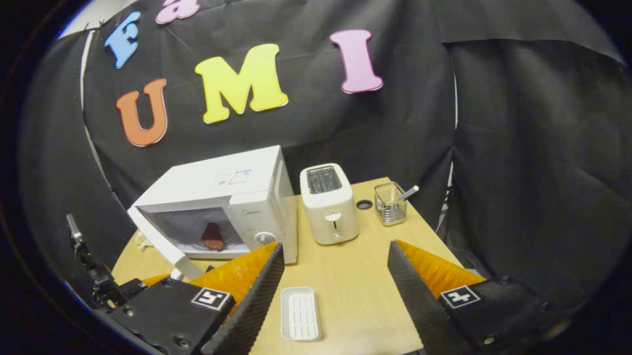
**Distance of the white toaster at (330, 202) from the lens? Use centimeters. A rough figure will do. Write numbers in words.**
Forty-six centimetres.

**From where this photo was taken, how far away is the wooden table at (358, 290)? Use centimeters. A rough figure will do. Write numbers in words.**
Thirty-eight centimetres.

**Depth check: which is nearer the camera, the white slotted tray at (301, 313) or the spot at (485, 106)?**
The white slotted tray at (301, 313).

